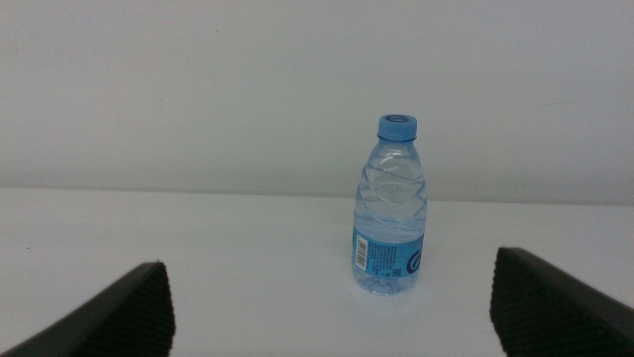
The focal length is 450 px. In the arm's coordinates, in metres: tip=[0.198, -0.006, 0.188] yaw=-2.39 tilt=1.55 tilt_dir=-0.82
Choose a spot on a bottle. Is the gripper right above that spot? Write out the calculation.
Bottle: at (393, 210)
Spot straight below the gripper: below the image
Gap right in the image ≈ 0.061 m
Gap up in the image ≈ 0.238 m
Image right, in the arm's axes = (cos(yaw), sin(yaw)) = (cos(-2.39), sin(-2.39)) = (-0.731, -0.683)
Image up, in the arm's axes = (-sin(yaw), cos(yaw)) = (0.683, -0.731)
Move = gap right × image right + gap up × image up = 0.061 × (-0.731, -0.683) + 0.238 × (0.683, -0.731) = (0.118, -0.216) m
Target = tip + move = (0.198, -0.006) + (0.118, -0.216) = (0.316, -0.222) m
Length of the move = √(0.118² + (-0.216)²) = 0.246 m
Lined up (within 0.02 m)? 0.246 ≥ 0.02, so no
